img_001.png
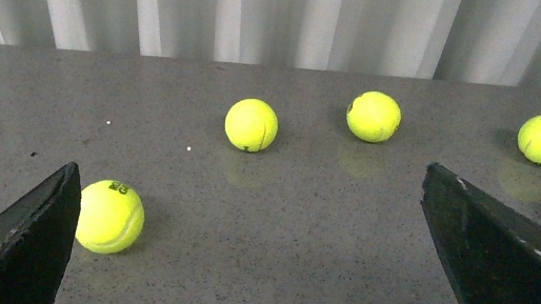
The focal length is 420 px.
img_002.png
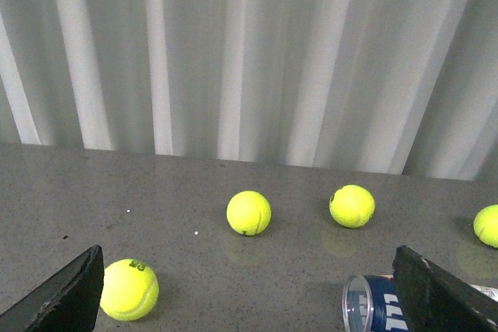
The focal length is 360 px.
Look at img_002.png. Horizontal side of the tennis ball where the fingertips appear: right
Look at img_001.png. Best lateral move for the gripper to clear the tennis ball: right.
